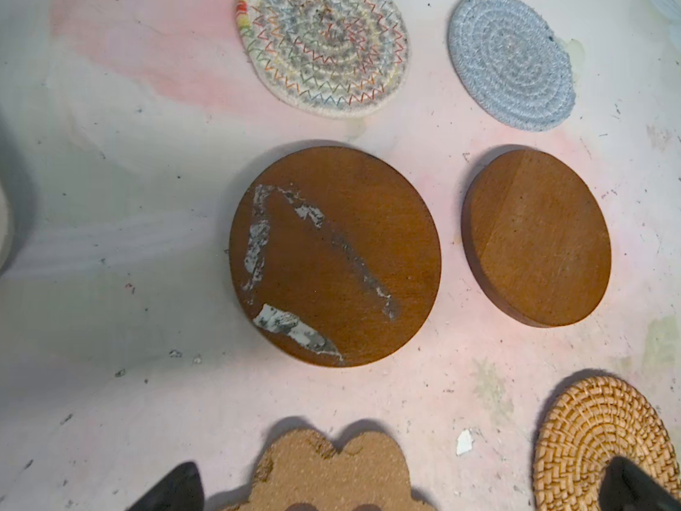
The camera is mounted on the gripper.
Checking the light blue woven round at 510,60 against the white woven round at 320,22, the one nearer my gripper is the white woven round.
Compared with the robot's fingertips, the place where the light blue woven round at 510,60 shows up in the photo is higher.
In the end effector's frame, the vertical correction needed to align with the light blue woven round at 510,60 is 62mm up.
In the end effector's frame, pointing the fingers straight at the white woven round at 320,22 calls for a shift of 46mm to the left and 86mm up.
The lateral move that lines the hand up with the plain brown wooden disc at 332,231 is 33mm to the left.
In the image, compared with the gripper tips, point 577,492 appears lower.
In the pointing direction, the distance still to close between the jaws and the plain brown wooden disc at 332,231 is 128mm.
